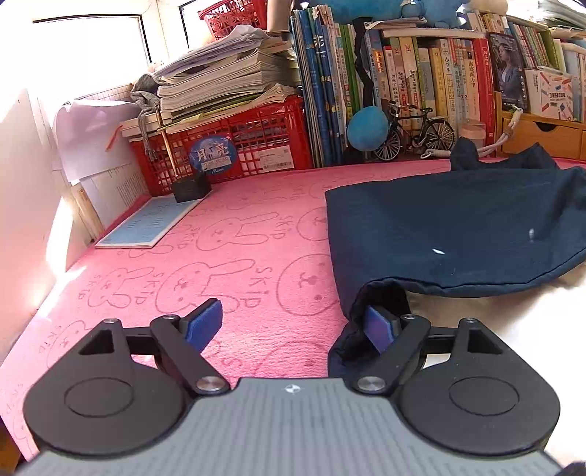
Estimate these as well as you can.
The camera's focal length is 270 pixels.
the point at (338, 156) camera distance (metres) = 0.458
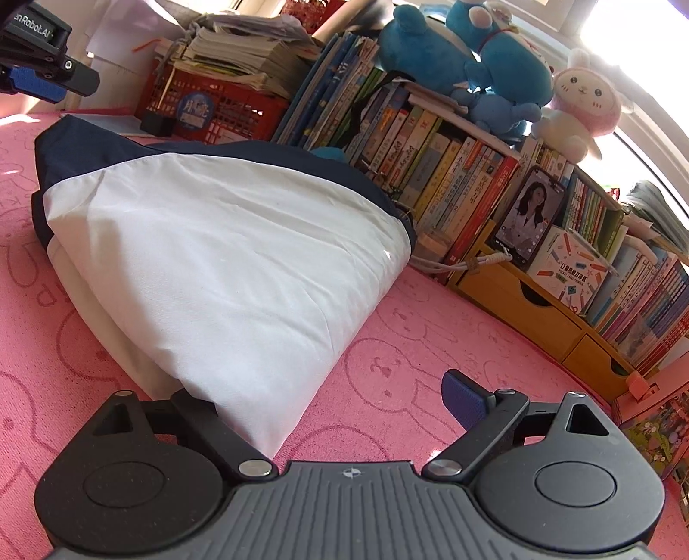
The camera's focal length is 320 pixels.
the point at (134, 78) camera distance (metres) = 0.436
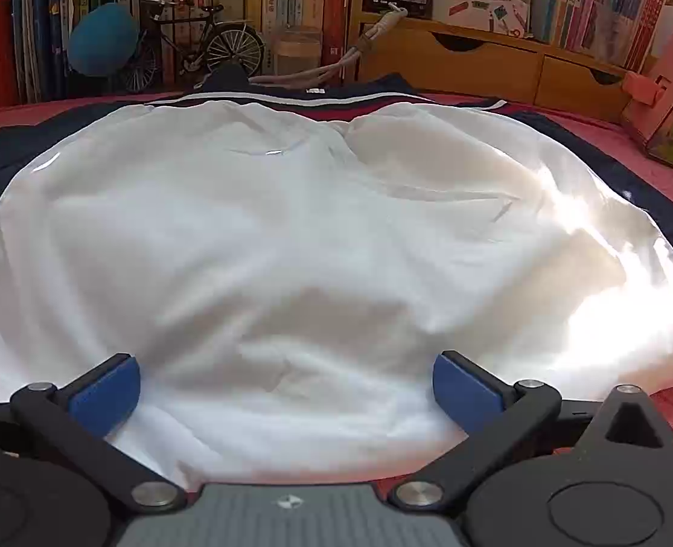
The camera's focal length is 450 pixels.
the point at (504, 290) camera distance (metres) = 0.159
